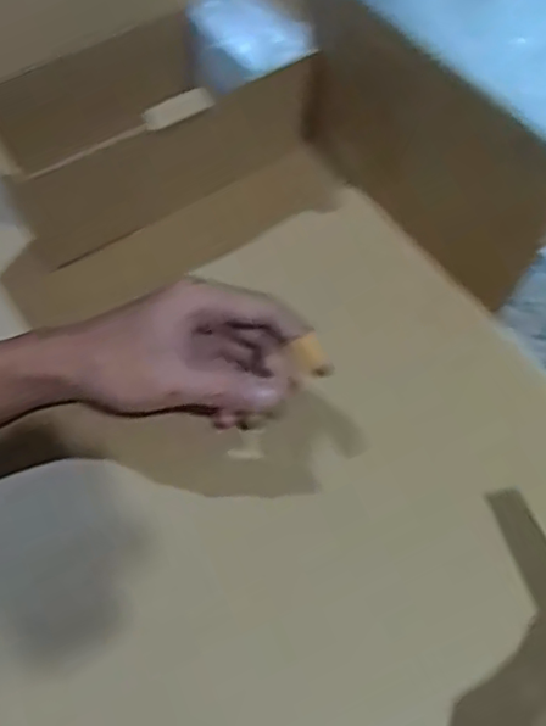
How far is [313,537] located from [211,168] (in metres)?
0.26

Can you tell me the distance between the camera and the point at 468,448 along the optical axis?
1.521 feet

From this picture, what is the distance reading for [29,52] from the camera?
0.46m

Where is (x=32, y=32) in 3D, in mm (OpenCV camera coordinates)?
(-166, -228, 451)

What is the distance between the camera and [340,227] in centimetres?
52.2

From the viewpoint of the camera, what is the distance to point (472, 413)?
1.563 ft

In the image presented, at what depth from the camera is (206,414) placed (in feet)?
1.48

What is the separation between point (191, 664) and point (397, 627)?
0.11 m

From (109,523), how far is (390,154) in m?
0.31

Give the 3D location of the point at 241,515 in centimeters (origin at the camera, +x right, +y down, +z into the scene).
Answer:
(-2.1, 8.3, 43.3)

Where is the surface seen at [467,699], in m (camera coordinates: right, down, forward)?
(0.093, 0.162, 0.399)

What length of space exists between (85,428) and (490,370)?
0.861 ft

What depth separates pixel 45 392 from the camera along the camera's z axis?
1.293 feet

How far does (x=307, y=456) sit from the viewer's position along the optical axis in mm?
447

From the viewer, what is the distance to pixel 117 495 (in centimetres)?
42.8

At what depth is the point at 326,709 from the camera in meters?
0.41
